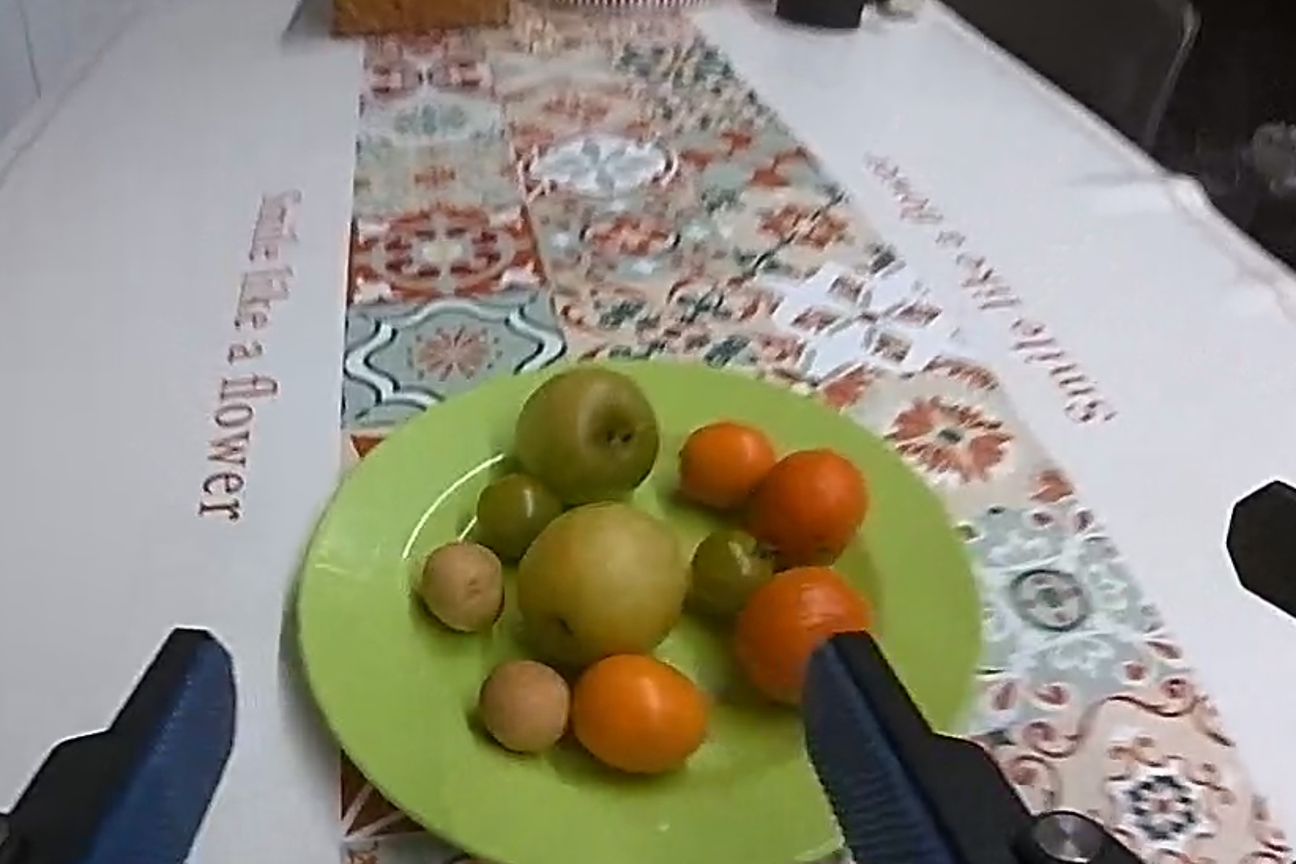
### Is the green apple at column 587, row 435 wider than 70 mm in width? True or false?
false

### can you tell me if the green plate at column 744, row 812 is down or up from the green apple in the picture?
down

